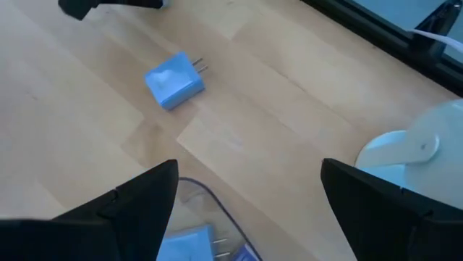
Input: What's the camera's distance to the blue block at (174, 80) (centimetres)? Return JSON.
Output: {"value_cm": 26.4}
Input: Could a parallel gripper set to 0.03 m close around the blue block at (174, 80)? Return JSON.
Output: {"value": false}
